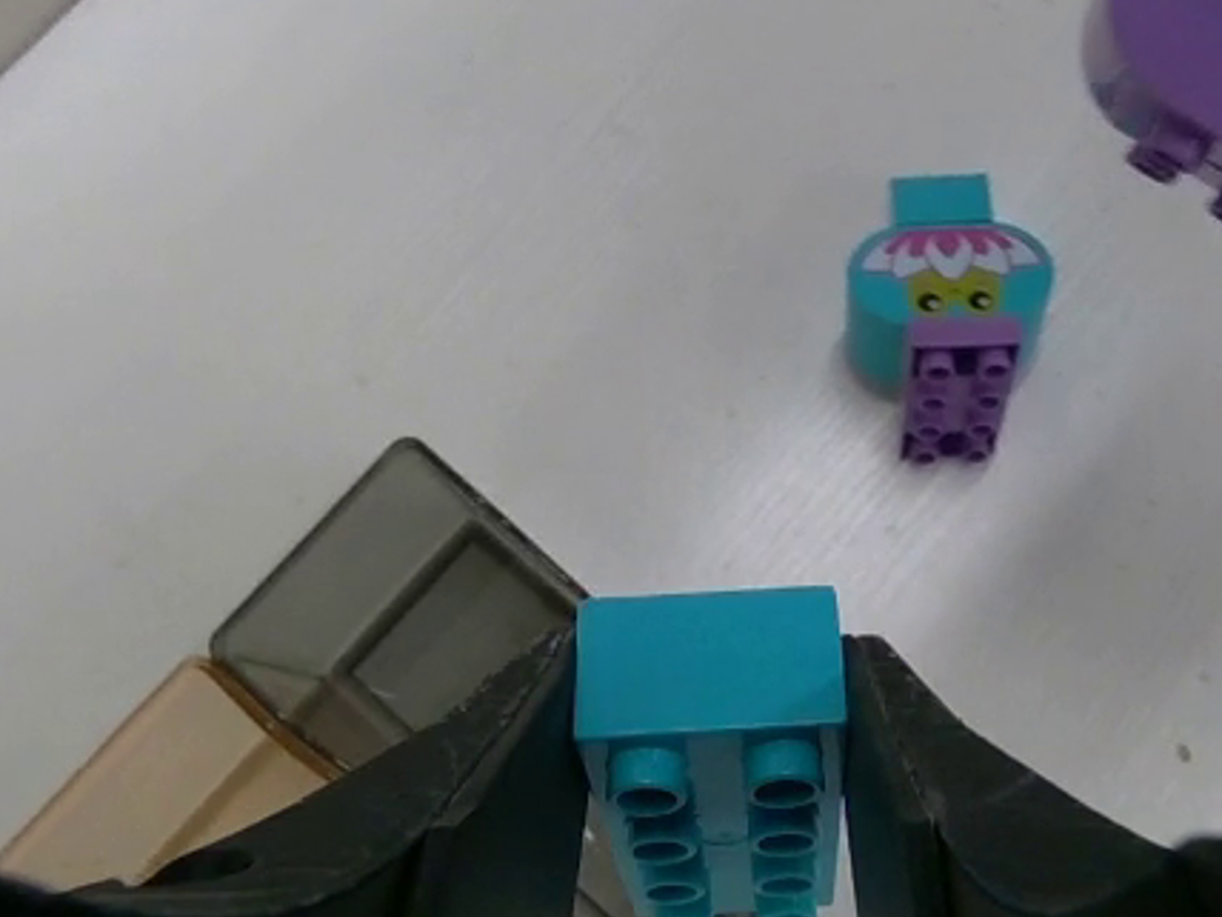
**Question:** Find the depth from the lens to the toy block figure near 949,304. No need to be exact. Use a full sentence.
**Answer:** The camera is separated from the toy block figure near 949,304 by 334 millimeters.

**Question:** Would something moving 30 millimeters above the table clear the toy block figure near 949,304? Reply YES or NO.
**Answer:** NO

